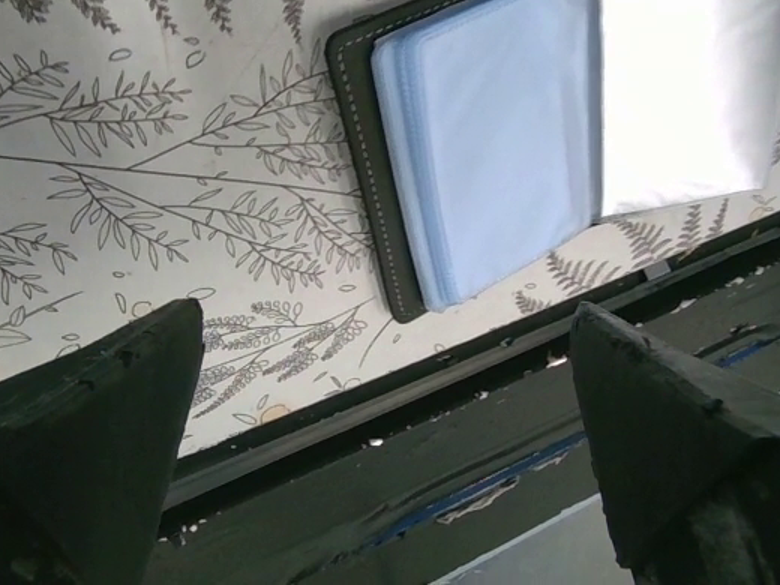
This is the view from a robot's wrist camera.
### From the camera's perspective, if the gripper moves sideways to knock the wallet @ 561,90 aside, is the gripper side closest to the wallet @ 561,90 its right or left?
Right.

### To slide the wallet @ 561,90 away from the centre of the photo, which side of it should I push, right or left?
Left.

